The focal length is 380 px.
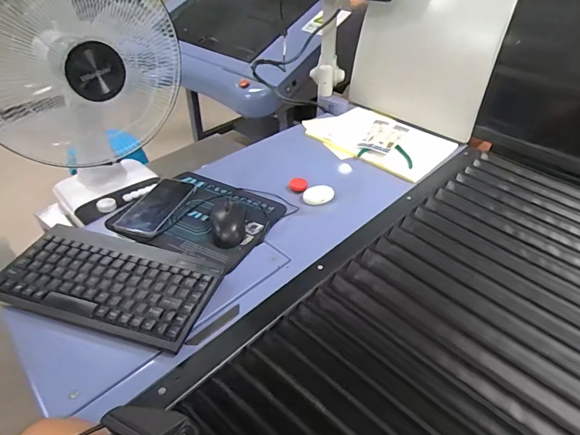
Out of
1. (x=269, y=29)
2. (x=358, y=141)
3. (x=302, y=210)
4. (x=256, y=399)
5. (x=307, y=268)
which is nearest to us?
(x=256, y=399)

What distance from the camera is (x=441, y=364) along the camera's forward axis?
0.493m

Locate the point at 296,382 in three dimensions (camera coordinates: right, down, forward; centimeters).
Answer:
(0.9, 20.7, 48.0)

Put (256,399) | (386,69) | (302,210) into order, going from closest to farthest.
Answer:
(256,399) < (302,210) < (386,69)

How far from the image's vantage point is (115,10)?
92.6 centimetres

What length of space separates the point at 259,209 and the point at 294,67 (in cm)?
112.2

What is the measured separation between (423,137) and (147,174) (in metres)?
0.834

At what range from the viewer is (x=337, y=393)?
0.473 m

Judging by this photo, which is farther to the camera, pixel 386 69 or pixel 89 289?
pixel 386 69

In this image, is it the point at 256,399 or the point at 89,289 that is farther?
the point at 89,289

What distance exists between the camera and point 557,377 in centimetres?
47.5

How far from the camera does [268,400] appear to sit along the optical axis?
1.513ft

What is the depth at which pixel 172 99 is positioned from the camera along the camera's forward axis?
3.731 feet

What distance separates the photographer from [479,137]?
94.1 cm

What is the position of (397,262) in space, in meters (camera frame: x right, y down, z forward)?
(0.182, 0.076, 0.639)

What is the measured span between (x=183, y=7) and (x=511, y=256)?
2.047 meters

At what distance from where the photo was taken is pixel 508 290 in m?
0.601

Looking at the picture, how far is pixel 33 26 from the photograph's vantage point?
942 millimetres

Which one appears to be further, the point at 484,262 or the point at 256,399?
the point at 484,262

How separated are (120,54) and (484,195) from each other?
2.928 feet

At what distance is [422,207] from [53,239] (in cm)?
63.6

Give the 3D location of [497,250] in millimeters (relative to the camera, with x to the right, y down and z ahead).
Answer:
(375, 59, 669)

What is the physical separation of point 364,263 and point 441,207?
0.241 m
